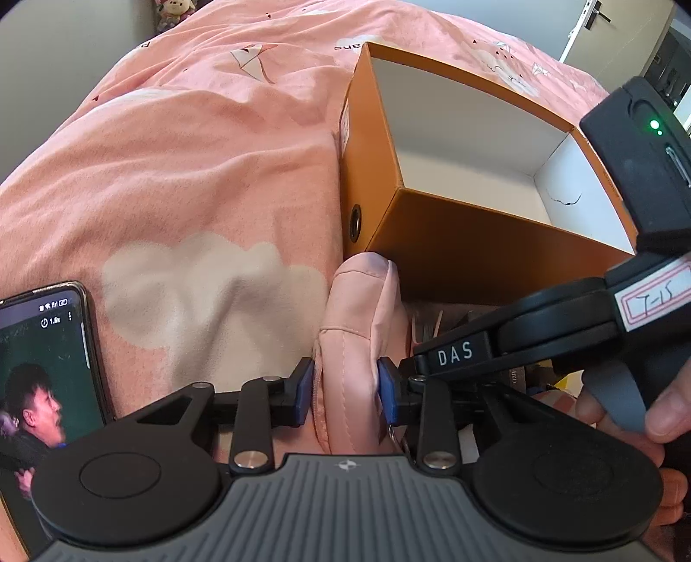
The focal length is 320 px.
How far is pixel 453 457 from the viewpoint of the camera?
0.06 metres

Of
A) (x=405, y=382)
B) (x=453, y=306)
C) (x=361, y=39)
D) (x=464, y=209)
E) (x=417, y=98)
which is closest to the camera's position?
(x=405, y=382)

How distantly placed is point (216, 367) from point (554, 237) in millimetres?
209

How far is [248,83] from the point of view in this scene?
0.27 meters

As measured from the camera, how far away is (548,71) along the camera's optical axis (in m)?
0.73

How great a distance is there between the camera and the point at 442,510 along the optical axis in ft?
0.15

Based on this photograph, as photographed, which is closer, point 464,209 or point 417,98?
point 464,209

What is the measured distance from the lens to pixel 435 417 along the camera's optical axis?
0.08 meters

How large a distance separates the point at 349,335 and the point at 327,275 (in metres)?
0.05

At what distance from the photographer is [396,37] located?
0.51 m

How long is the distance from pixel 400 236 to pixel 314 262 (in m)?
0.05

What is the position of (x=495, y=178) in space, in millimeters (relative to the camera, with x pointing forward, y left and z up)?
(367, -192, 144)

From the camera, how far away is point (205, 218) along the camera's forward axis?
15.4 cm

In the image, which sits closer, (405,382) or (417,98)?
(405,382)

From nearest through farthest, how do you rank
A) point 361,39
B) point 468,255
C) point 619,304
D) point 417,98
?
1. point 619,304
2. point 468,255
3. point 417,98
4. point 361,39

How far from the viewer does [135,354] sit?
0.334 ft

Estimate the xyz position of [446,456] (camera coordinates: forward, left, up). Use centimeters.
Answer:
(6.2, -2.2, -3.6)

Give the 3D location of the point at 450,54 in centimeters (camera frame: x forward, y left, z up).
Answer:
(51.2, -21.5, 48.9)

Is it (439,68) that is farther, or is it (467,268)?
(439,68)

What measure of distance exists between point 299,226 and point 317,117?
0.20m

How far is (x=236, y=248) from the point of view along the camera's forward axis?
0.521ft

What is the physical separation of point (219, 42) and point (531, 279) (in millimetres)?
524
